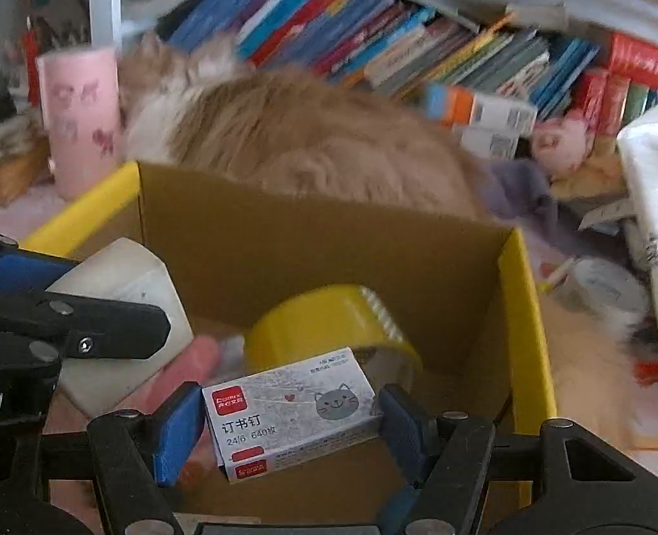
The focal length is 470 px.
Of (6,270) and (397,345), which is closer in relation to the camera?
(6,270)

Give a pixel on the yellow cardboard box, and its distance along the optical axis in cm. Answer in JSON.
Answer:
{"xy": [527, 301], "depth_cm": 19.6}

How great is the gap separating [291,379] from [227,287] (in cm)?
17.8

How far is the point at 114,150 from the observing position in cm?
45.9

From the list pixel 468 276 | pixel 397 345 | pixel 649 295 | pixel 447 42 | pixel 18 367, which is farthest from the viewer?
pixel 447 42

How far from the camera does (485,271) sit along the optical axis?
10.22 inches

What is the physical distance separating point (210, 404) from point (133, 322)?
1.36 inches

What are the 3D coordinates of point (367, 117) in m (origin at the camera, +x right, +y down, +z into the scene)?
(0.034, -0.126, 0.389)

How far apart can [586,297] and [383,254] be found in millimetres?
196

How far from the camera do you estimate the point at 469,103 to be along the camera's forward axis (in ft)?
1.739

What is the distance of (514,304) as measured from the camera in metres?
0.212

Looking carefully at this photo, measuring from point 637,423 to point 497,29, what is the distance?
46.8cm

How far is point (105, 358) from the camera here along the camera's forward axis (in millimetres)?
129

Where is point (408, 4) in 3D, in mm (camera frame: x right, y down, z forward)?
(106, -331, 534)

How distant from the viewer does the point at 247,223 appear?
0.278 meters

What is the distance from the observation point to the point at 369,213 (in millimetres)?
259

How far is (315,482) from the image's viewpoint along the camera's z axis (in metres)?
0.234
